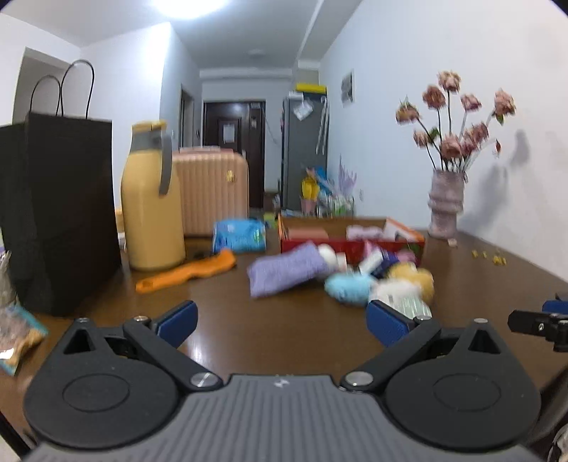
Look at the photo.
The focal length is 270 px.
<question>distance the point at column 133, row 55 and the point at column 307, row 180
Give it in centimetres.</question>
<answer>It's about 266.1 cm.</answer>
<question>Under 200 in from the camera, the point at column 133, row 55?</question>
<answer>Yes</answer>
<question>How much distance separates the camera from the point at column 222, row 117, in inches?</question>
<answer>It's roughly 180.5 in from the lens.</answer>
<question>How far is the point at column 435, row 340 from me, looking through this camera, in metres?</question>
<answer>Roughly 0.077 m.</answer>
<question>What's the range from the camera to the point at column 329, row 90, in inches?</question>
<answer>I'd say 116.7 in.</answer>
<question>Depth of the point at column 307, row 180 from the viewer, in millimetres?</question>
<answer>Approximately 3056 mm.</answer>
